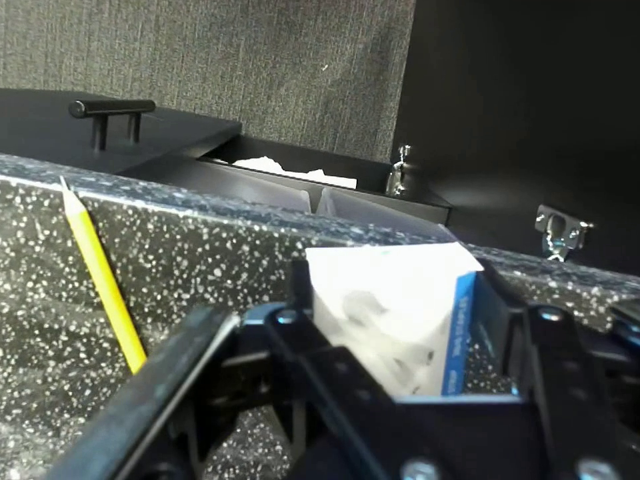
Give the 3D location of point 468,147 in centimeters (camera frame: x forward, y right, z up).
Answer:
(58.1, 17.4, 10.9)

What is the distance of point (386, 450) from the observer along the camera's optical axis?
75mm

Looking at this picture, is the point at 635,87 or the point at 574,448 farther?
the point at 635,87

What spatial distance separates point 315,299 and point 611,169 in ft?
0.84

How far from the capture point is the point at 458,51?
2.188 ft

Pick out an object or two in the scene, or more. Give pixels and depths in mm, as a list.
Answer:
- box (386,287): 156 mm

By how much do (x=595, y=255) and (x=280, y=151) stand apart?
68.4cm

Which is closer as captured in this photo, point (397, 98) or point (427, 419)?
point (427, 419)

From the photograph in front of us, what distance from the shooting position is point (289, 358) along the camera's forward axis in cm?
11.0

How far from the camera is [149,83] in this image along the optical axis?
1.00 metres

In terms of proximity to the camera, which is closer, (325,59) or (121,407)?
(121,407)

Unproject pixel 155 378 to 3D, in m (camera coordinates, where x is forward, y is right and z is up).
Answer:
(0.101, -0.034, -0.029)

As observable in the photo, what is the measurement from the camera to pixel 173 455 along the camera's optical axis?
0.08 m

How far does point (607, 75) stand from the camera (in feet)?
1.10

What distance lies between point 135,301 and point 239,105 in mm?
890

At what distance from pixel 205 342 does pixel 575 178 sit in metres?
0.33

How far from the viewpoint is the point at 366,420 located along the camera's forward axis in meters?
0.08

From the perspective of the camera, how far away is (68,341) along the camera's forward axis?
0.19 m
